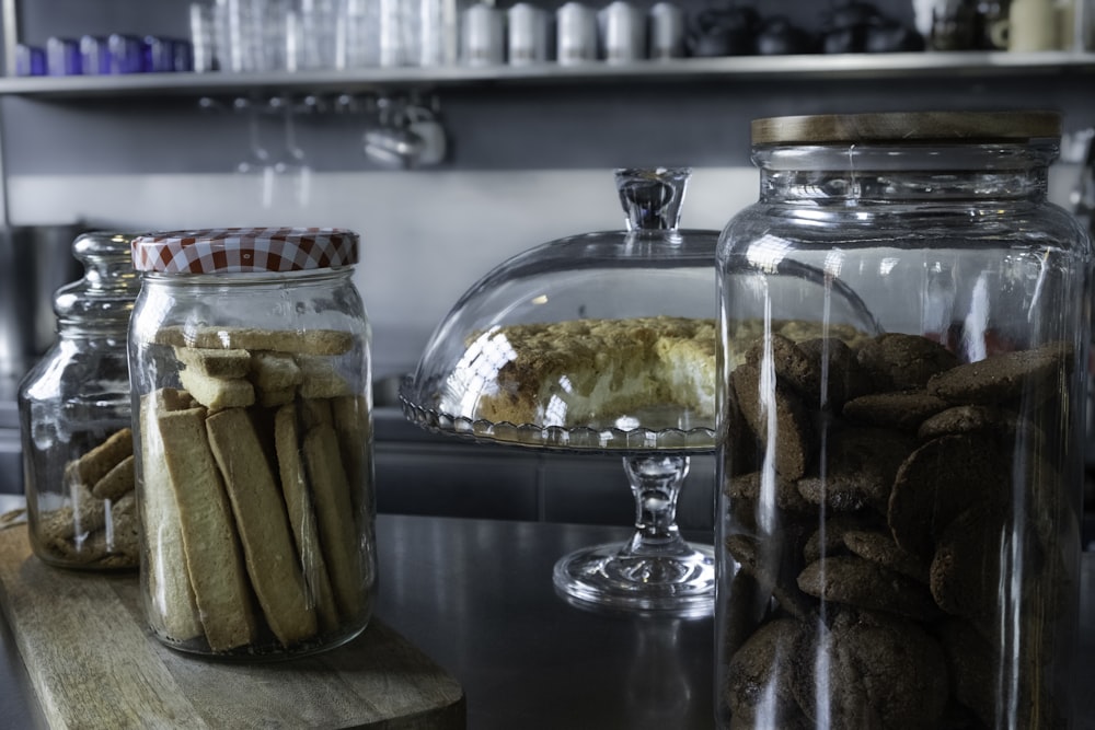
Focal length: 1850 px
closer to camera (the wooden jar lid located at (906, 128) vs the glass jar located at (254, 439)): The wooden jar lid.
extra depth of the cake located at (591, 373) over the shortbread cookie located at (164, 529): 0.15m.
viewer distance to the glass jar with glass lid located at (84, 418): 1.09m.
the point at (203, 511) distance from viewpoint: 0.94m.
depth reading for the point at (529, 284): 1.20m.
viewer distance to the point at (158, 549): 0.96m.
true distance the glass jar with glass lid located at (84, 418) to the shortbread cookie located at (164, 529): 0.16m.
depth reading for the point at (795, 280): 0.84m.
